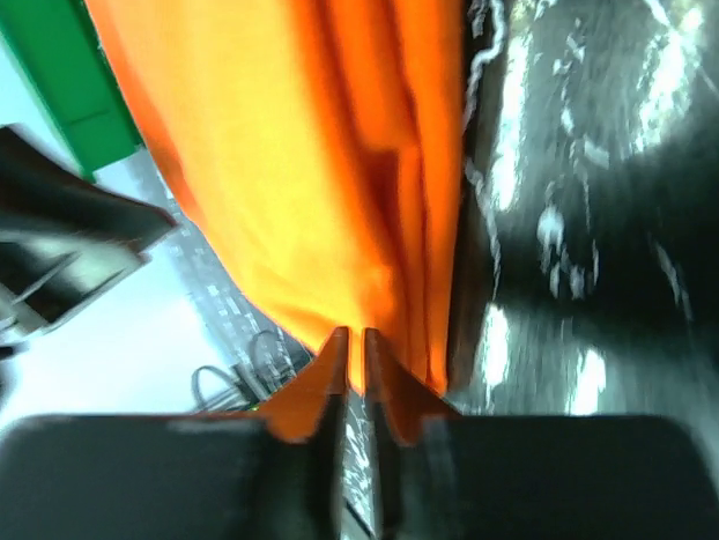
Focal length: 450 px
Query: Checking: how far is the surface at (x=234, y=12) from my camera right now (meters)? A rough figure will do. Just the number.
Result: 0.10
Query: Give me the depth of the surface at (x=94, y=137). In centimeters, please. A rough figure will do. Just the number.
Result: 45
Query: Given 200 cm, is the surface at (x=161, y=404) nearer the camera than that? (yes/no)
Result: Yes.
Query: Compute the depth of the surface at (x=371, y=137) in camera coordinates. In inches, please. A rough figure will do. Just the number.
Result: 4
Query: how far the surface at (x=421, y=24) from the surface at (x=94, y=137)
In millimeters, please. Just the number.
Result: 465
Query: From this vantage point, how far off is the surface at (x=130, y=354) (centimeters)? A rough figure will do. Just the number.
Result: 85
